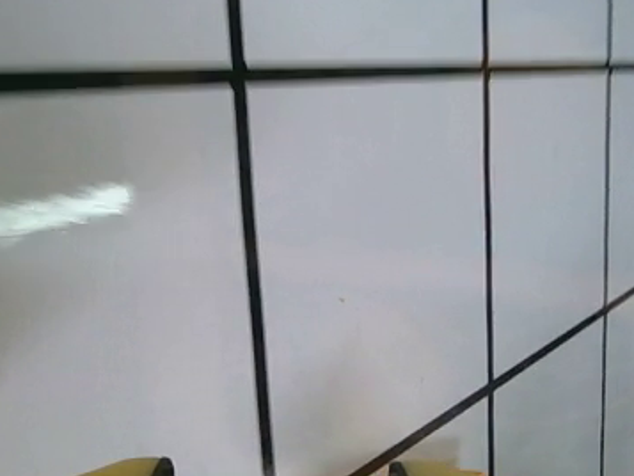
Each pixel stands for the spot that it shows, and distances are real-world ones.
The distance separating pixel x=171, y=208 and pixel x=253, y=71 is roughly 3.4 cm.
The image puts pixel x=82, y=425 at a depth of 11.8 cm.
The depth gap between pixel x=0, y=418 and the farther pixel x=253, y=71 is 3.4 cm.
